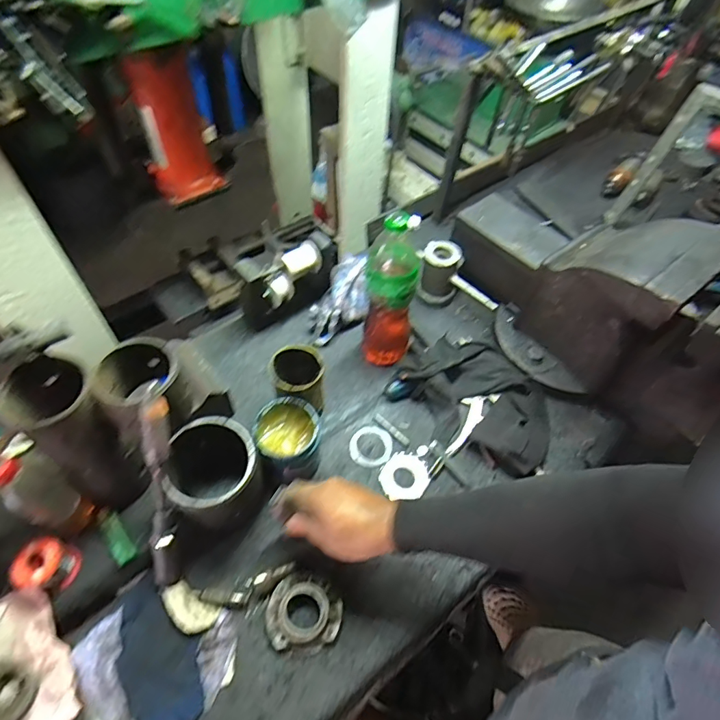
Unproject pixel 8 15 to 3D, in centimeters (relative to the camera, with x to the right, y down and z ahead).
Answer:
(-34.8, -34.1, 45.8)

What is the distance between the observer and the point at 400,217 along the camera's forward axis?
1.945 feet

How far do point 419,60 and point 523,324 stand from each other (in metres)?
1.46

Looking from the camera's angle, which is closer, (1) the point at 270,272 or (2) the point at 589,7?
(1) the point at 270,272

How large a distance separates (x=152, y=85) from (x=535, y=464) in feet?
2.72

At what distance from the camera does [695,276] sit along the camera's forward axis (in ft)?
1.80

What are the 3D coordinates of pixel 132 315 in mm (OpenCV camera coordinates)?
(-562, -109, 1142)

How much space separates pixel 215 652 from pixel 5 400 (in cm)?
36.9

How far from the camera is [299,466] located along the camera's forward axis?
60.4 cm

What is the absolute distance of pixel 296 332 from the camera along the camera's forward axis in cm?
82.2

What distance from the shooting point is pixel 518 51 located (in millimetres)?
825

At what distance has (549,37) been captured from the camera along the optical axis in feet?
2.85

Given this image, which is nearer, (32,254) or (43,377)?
(43,377)

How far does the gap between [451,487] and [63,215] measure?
213.7 centimetres

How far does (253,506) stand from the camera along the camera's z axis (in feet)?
1.95

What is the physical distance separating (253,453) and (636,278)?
520mm

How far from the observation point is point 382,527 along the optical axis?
19.33 inches

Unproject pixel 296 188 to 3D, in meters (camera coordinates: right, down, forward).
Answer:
(-0.176, -0.476, 1.285)

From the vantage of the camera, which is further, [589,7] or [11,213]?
[589,7]

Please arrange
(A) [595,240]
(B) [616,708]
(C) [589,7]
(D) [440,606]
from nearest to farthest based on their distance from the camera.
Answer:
(B) [616,708] < (D) [440,606] < (A) [595,240] < (C) [589,7]

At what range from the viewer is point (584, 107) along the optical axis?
55.14 inches

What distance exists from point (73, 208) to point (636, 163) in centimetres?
213.6

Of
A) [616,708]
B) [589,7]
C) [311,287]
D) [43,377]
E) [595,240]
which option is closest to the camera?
[616,708]
